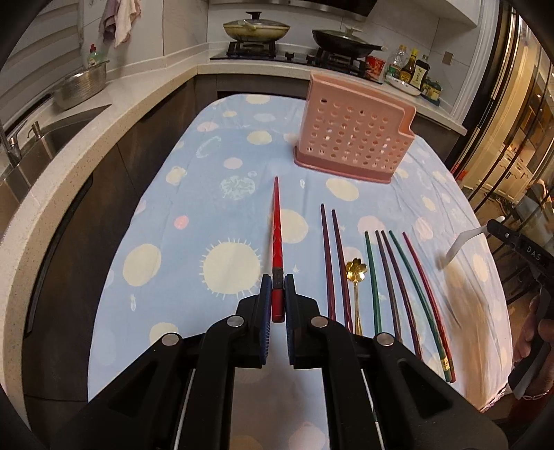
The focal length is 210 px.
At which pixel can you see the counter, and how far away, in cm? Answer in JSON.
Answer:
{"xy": [166, 215], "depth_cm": 24.8}

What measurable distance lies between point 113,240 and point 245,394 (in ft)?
1.350

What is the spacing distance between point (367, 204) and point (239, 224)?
195mm

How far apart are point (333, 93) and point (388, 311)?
0.279 metres

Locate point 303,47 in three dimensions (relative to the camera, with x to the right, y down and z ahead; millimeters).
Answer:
(158, -1063, 943)

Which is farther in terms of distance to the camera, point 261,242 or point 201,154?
point 201,154

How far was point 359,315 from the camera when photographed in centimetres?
20.3

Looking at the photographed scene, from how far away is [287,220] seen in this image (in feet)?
0.875

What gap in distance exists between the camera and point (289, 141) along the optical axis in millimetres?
380

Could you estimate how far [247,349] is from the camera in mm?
64

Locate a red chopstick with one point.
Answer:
[276,228]

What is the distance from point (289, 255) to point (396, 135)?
9.60 inches

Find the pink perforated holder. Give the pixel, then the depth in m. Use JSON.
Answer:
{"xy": [353, 135], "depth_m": 0.285}

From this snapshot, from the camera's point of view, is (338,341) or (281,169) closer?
(338,341)

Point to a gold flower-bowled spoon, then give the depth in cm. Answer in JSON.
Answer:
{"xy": [357, 277], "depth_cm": 22.7}

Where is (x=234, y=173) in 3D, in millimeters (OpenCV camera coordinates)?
(-63, -77, 308)

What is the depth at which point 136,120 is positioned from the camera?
0.361m

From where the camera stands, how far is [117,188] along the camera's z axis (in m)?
0.363

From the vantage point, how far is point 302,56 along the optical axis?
31.27 inches

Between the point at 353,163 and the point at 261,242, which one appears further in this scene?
the point at 353,163

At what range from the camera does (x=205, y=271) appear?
0.697 feet
